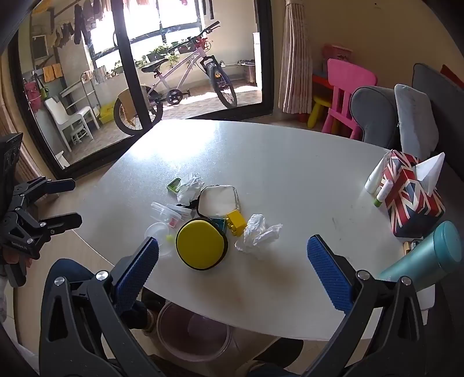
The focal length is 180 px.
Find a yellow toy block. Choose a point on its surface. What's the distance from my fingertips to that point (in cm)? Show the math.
Where the fingertips would meet: at (233, 237), depth ≈ 12.9 cm
Yellow toy block: at (235, 221), depth ≈ 27.7 cm
Forward = object depth − fingertip depth = 27.7 − 12.9 = 14.8 cm
Right of the fingertips ≈ 0.5 cm
Down from the fingertips ≈ 1.7 cm
Straight-line distance = √(forward² + right² + down²) = √(14.8² + 0.5² + 1.7²) = 14.9 cm
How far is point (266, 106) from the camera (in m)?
1.505
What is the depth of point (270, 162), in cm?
41.6
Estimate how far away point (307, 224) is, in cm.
29.4
